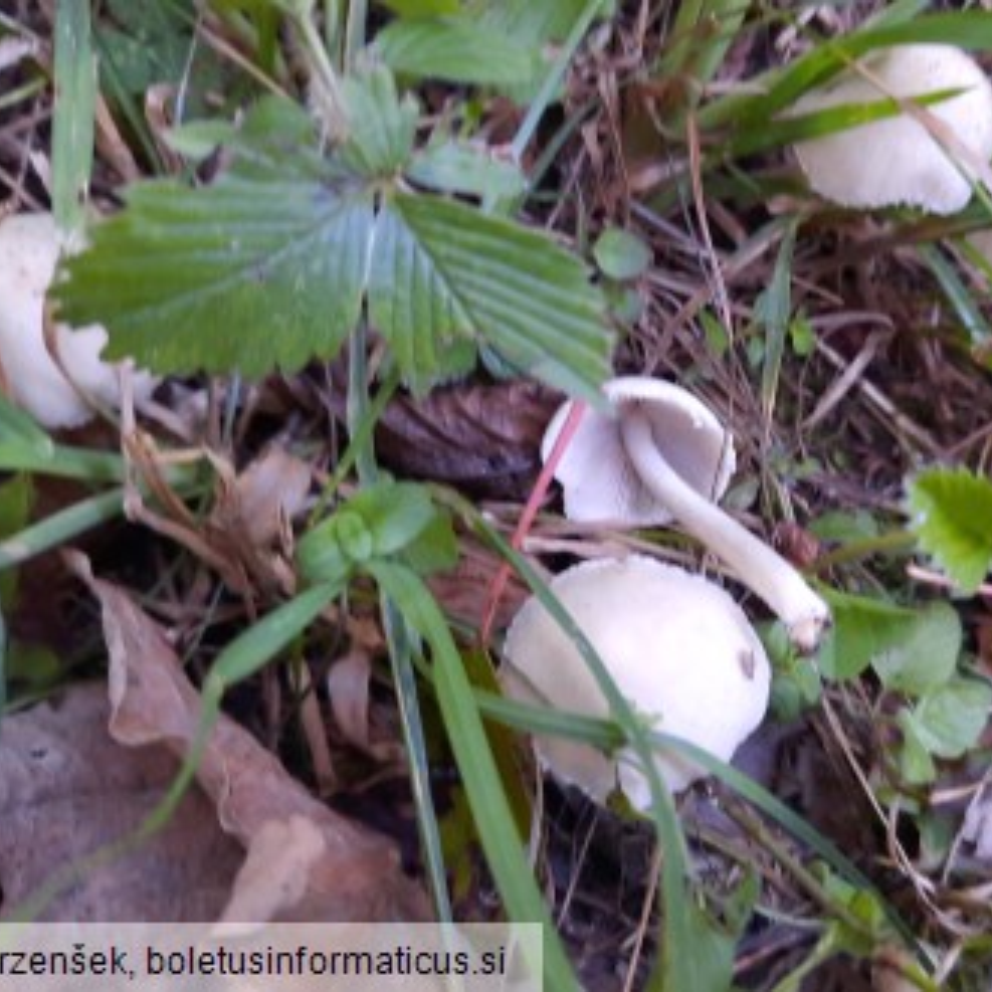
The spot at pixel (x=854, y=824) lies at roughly 32 centimeters from the camera.
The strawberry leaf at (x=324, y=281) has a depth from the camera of 26 centimeters.
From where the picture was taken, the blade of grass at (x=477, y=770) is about 26 centimeters away.
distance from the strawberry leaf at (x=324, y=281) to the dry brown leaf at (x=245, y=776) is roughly 7 centimeters
